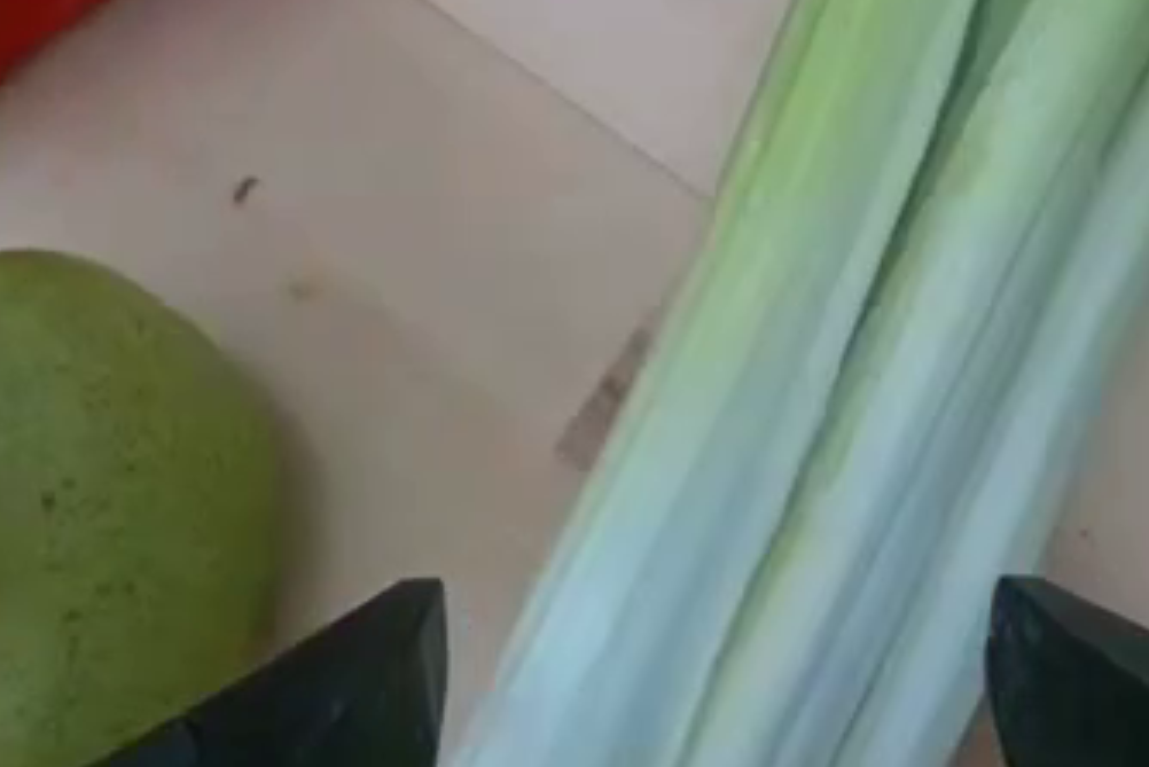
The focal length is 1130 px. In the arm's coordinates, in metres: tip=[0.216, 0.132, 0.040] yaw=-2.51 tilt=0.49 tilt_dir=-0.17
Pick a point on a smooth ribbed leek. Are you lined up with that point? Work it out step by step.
Smooth ribbed leek: at (885, 431)
Spot straight below the gripper: (758, 594)
Offset right in the image ≈ 0.013 m
Offset up in the image ≈ 0.018 m
Image right, in the arm's axes = (cos(yaw), sin(yaw)) = (cos(-2.51), sin(-2.51)) = (-0.807, -0.590)
Image up, in the arm's axes = (-sin(yaw), cos(yaw)) = (0.590, -0.807)
Move = offset right · image right + offset up · image up = 0.013 · (-0.807, -0.590) + 0.018 · (0.590, -0.807) = (0.000, -0.022) m
Target = tip + move = (0.216, 0.132) + (0.000, -0.022) = (0.216, 0.110) m
Distance to move = √(0.000² + (-0.022)²) = 0.022 m
Lined up (within 0.02 m)? 0.022 ≥ 0.02, so no
